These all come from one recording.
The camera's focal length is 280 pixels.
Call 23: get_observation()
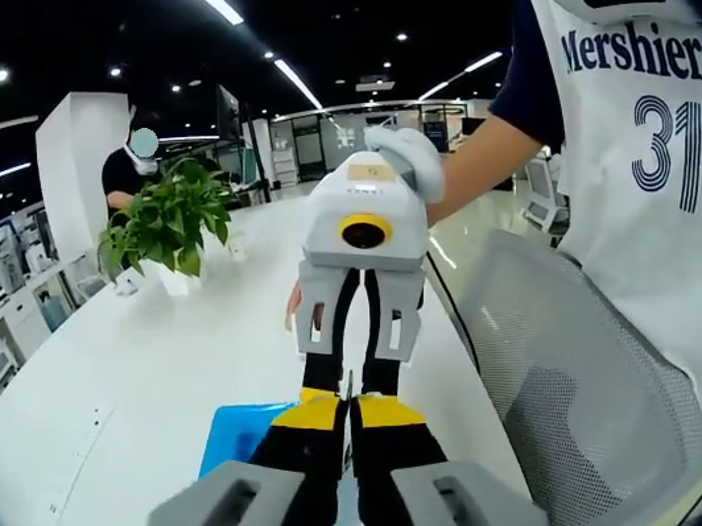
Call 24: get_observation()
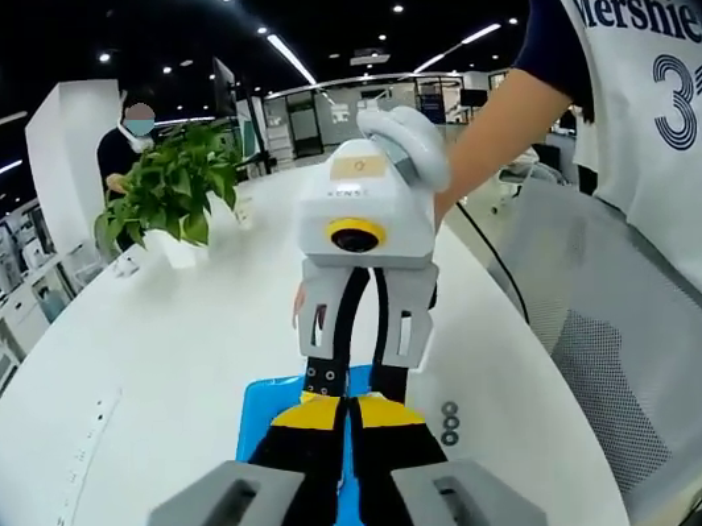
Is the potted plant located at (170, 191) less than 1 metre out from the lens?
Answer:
yep
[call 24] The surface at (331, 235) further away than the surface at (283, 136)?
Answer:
nope
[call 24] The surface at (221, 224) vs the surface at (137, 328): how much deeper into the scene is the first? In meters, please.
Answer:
0.488 metres
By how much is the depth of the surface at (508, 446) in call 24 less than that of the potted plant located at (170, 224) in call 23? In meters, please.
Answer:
0.327 metres
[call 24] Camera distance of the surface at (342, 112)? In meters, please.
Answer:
5.409 metres
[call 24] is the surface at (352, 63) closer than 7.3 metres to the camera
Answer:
yep
